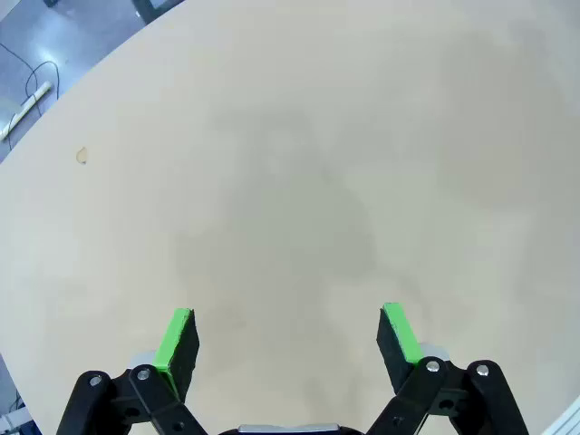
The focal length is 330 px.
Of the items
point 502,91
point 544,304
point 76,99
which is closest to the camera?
point 544,304

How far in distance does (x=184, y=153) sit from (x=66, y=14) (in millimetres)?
2134

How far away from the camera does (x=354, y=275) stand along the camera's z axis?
24.8cm

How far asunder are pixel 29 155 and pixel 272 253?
1.041ft

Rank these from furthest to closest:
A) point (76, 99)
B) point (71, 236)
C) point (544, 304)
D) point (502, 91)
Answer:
point (76, 99)
point (71, 236)
point (502, 91)
point (544, 304)

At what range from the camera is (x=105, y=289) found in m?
0.268

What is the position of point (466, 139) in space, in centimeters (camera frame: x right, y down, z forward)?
(15.3, -7.2, 25.1)

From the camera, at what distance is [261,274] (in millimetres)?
255

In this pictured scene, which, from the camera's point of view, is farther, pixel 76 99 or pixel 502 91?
pixel 76 99

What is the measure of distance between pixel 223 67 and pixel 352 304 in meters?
0.239

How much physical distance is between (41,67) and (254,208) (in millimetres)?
2025

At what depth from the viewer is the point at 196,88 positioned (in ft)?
0.926

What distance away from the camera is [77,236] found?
27.7 cm

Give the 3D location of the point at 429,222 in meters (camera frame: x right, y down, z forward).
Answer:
(0.111, 0.000, 0.246)

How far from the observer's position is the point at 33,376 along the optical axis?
266 mm

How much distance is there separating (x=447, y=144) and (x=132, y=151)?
0.928 ft

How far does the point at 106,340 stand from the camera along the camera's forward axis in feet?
0.859

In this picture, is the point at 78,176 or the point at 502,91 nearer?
the point at 502,91

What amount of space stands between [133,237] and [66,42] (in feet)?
6.262

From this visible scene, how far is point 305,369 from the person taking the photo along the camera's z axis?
0.242m

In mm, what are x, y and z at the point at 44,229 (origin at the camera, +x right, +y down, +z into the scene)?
(-261, 8, 284)

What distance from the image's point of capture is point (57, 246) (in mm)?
279
